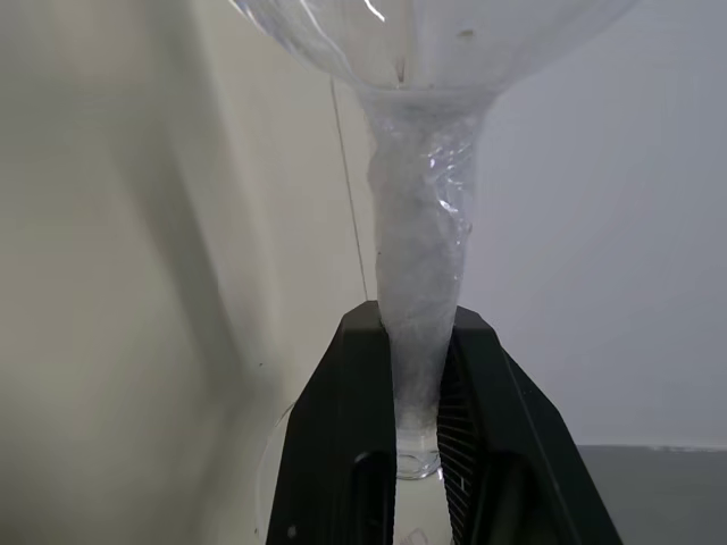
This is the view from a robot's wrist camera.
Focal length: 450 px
Next, the distance between point (x=453, y=378) and point (x=325, y=386). Answer in inches. Leave out the unit.
0.8
Estimate how far from the lens point (x=325, y=386) is. Answer in inches. Leave out the unit.
2.6
What's the distance to point (x=453, y=378) from the camera position? Answer in inches. Leave out the unit.
2.8
